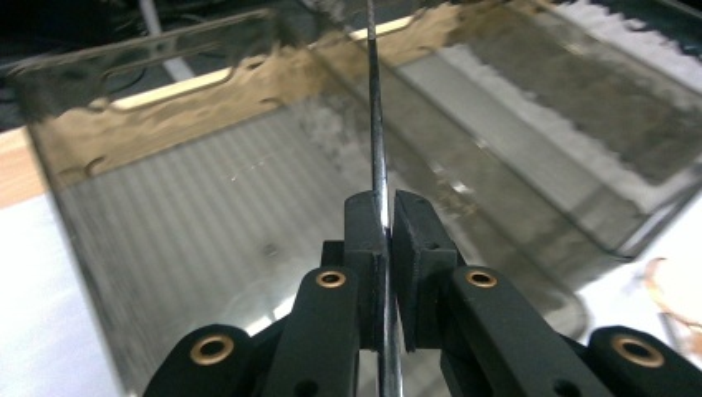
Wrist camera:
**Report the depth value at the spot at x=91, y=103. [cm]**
22.1 centimetres

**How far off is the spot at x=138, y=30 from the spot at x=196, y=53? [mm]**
1453 millimetres

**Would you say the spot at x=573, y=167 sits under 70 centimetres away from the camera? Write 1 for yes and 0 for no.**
1

